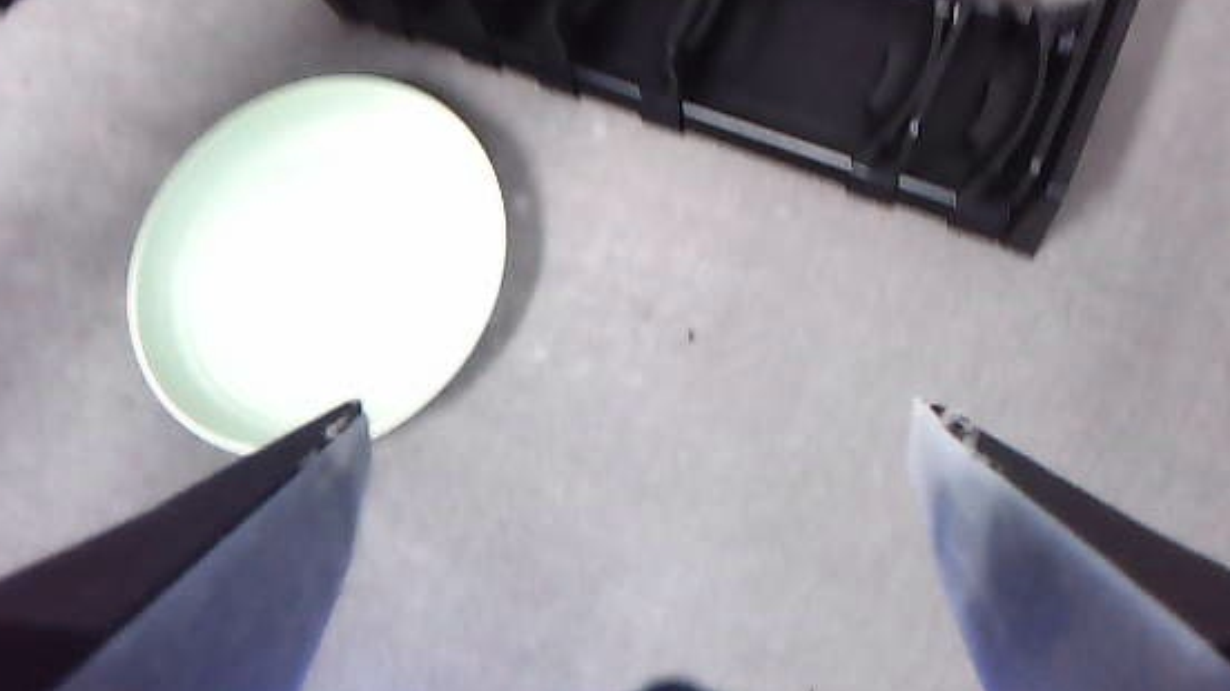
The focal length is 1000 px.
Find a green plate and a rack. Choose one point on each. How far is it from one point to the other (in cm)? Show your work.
Green plate: pixel (319, 264), depth ≈ 52.9 cm
Rack: pixel (754, 39), depth ≈ 52.0 cm
Gap in the image plane ≈ 25.6 cm
Depth gap = 52.9 - 52.0 = 0.9 cm
Total distance = √(gap in the image plane² + depth gap²) = √(25.6² + 0.9²) = 25.6 cm
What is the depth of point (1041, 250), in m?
0.47
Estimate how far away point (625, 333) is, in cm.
49.0
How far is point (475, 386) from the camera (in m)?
0.49
